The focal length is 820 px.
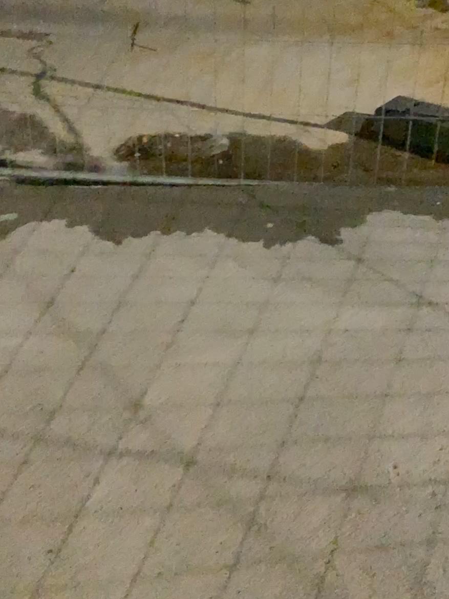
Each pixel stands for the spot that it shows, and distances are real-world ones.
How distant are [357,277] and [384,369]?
47 centimetres

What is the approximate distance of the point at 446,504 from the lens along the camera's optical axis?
1808mm

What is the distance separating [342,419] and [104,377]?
647mm

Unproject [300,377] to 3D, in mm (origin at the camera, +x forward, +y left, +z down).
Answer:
(2198, -202, 207)

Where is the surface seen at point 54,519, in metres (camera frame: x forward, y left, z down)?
(1.84, 0.37, 0.48)

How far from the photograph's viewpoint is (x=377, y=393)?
6.98ft

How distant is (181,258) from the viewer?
8.95 feet

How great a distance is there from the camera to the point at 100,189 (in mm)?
3201

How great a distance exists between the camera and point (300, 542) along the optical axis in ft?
5.72

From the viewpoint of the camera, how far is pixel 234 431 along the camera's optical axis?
2.04 m

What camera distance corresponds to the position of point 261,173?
329cm

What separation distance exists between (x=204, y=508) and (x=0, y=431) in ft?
1.89

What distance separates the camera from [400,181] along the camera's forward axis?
3.18 metres

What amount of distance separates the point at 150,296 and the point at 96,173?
95cm

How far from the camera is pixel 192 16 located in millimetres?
2904

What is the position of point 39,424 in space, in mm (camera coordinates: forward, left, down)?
(2095, 463, 308)
